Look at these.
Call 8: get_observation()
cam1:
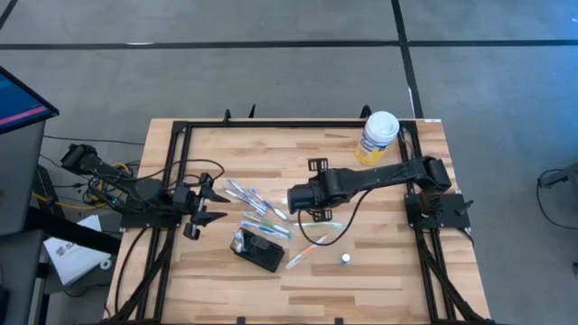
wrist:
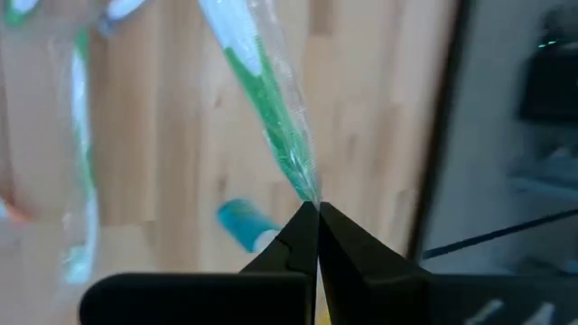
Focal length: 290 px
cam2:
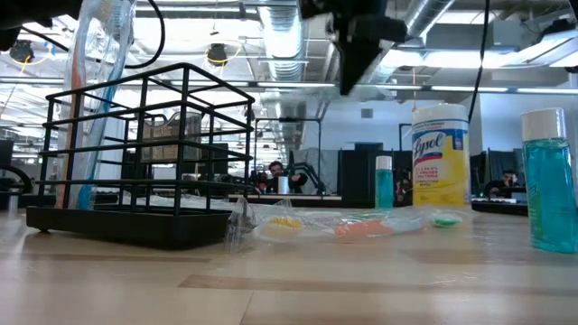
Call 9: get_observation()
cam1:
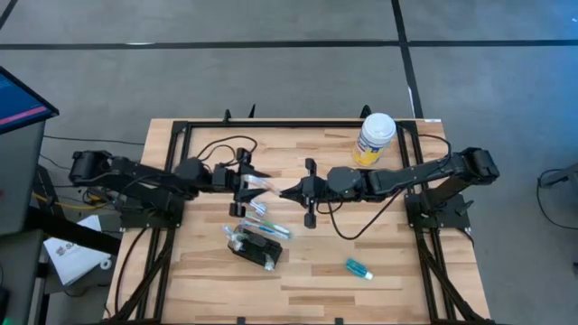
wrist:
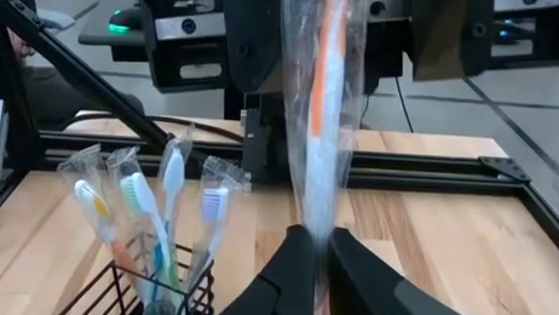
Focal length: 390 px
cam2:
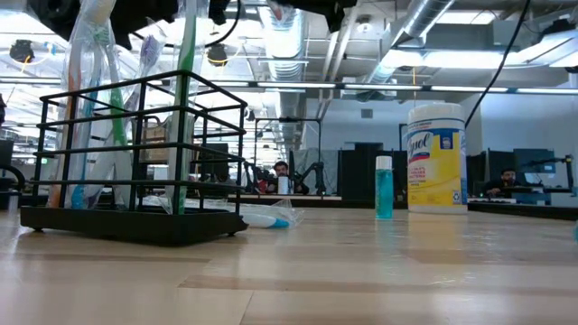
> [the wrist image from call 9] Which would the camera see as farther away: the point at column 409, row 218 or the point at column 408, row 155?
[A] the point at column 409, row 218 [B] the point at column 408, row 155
[B] the point at column 408, row 155
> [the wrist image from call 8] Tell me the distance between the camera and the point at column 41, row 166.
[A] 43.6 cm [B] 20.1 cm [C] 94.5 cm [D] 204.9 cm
[B] 20.1 cm
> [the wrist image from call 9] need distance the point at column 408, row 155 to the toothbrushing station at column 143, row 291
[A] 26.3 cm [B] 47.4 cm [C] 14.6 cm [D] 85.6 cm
[B] 47.4 cm
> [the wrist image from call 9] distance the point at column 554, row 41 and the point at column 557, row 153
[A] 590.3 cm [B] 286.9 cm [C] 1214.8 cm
[B] 286.9 cm
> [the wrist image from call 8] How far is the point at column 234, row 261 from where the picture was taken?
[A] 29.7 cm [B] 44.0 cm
[A] 29.7 cm
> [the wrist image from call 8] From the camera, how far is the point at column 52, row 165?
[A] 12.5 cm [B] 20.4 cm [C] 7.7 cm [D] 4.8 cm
[B] 20.4 cm
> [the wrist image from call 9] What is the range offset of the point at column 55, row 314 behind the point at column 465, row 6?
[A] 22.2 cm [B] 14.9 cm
[A] 22.2 cm
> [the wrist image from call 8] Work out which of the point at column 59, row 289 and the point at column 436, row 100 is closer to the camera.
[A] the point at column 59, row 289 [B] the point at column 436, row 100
[A] the point at column 59, row 289
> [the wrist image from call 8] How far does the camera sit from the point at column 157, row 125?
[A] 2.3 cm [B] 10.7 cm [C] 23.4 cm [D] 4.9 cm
[C] 23.4 cm
